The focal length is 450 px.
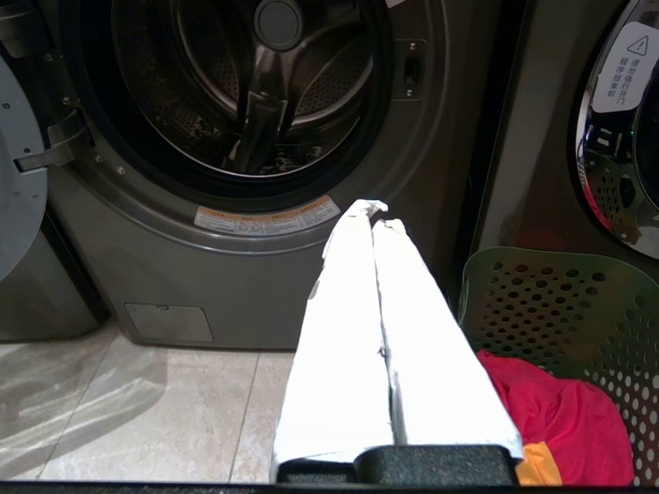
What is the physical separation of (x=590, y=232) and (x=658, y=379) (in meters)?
0.218

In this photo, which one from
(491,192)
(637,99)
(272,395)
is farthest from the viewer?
(272,395)

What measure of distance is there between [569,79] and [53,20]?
2.073 ft

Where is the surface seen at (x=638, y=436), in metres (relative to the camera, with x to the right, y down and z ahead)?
(0.421, 0.259, 0.604)

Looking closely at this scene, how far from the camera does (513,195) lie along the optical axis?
2.150 feet

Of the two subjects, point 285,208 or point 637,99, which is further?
point 285,208

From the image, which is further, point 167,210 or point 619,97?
point 167,210

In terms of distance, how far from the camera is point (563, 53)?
1.685 feet

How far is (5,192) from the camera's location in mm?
582

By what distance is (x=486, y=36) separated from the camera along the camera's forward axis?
0.537 m

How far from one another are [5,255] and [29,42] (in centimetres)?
29.0

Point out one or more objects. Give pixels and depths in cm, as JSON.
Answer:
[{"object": "laundry basket", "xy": [583, 301], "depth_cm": 73.1}, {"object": "floor", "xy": [95, 412], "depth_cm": 84.3}]

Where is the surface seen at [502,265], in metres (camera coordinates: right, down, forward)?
(0.276, 0.030, 0.719)

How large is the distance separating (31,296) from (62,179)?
0.338 metres

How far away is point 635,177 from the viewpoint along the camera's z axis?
23.17 inches

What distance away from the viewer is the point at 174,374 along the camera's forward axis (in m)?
0.901

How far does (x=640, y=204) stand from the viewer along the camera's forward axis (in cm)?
61.5

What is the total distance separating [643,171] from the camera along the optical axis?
1.916 feet
